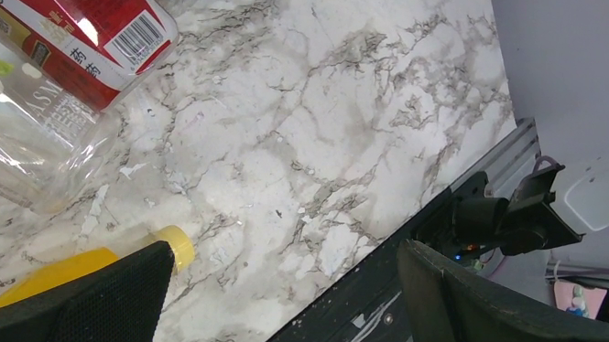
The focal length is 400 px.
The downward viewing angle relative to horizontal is 50 degrees.
